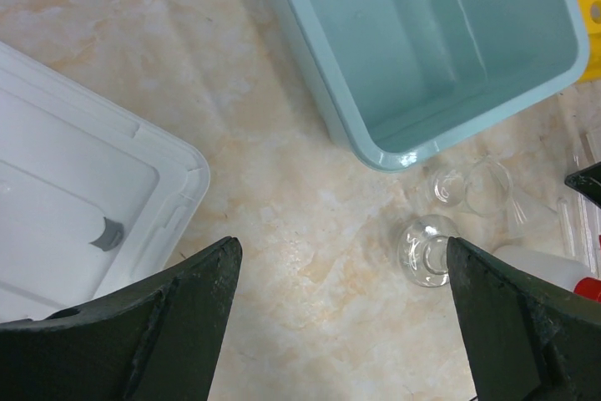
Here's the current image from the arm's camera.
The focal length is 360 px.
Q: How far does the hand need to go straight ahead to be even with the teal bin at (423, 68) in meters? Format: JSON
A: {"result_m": 0.291}
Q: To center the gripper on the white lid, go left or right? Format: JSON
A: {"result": "left"}
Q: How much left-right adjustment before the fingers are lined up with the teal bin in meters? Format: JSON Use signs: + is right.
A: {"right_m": 0.090}
